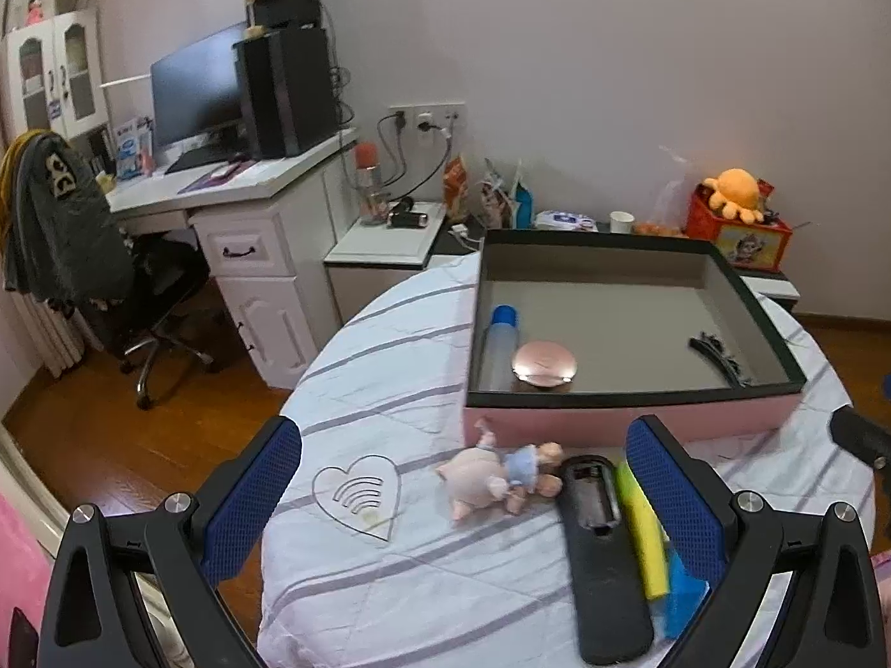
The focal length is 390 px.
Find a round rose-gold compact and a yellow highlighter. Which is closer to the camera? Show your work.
Round rose-gold compact: pixel (543, 364), depth ≈ 26.9 cm
Yellow highlighter: pixel (642, 530), depth ≈ 19.6 cm
Compare the depths: 19.6 < 26.9
Closer to the camera: yellow highlighter
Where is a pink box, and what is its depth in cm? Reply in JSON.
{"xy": [636, 396], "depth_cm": 23.9}
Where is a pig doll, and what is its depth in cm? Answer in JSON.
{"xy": [492, 476], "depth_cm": 22.7}
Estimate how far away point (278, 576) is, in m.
0.196
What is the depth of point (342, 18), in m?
0.995
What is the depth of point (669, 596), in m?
0.160
